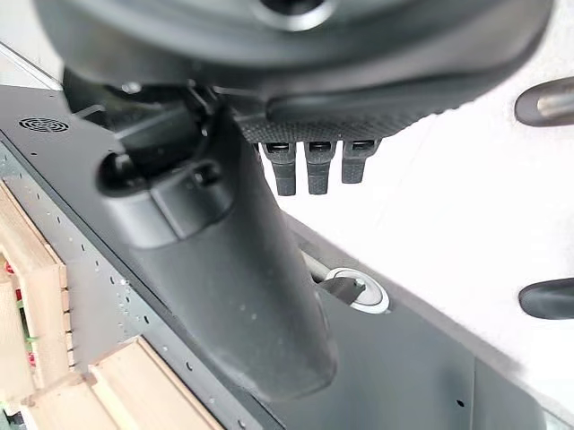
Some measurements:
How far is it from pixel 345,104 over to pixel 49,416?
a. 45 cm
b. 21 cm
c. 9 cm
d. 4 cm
a
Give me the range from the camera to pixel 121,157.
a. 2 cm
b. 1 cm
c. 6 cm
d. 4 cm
c
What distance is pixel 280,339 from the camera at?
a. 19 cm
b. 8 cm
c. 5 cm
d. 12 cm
b
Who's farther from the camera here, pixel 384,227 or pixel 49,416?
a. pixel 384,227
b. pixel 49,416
a
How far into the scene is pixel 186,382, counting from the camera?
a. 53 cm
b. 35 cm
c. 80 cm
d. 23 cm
b
